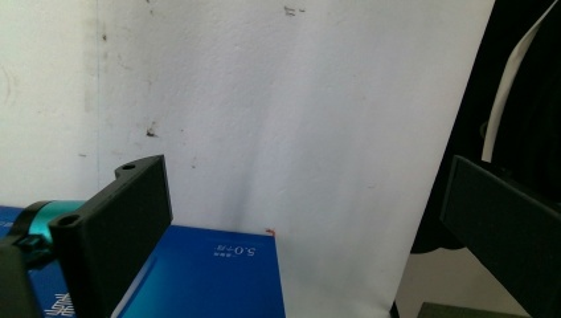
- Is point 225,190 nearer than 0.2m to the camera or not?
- no
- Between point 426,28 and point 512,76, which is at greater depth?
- My answer is point 512,76.
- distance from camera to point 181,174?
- Its depth is about 0.243m.
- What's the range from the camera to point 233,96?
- Somewhere near 0.230m.
